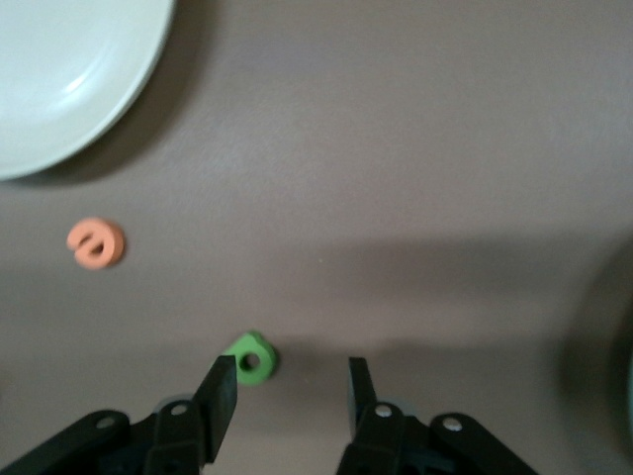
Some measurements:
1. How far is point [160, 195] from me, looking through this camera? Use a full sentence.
The camera is separated from point [160, 195] by 20.4 cm.
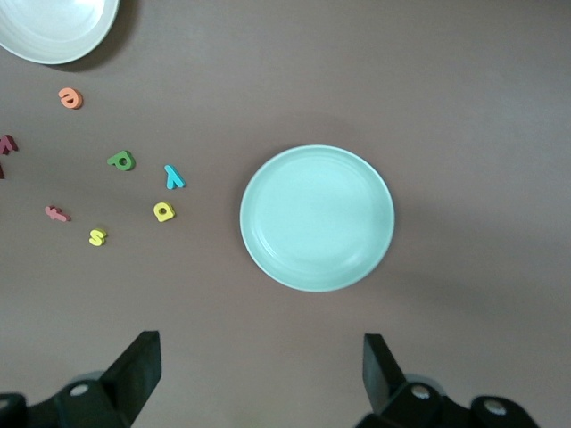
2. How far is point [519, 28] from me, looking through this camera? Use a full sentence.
The camera is separated from point [519, 28] by 39.3 cm.
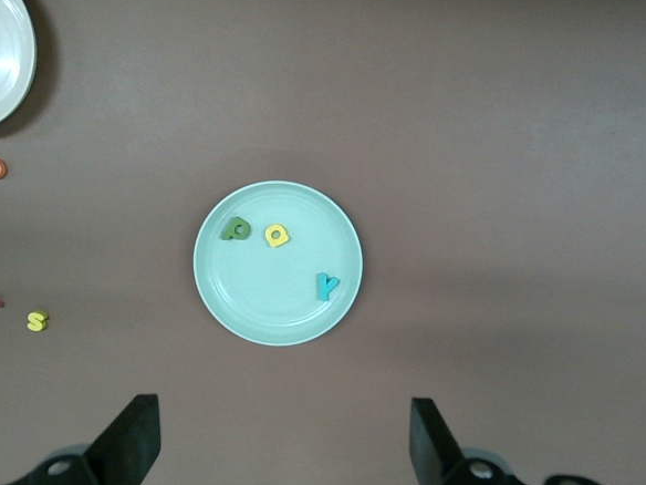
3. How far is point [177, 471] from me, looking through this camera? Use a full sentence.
The camera is separated from point [177, 471] by 57.8 cm.
